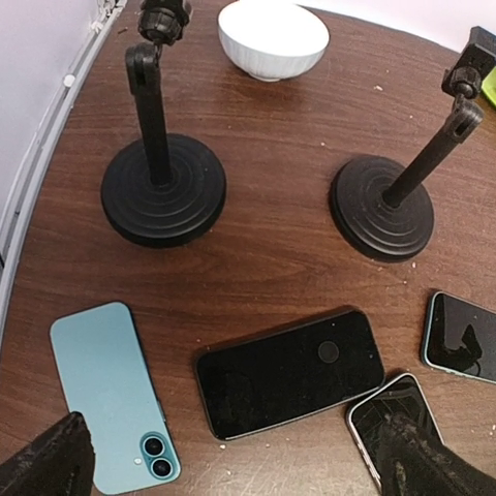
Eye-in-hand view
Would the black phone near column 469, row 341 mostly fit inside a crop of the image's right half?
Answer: yes
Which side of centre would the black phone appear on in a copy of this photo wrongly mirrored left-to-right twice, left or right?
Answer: right
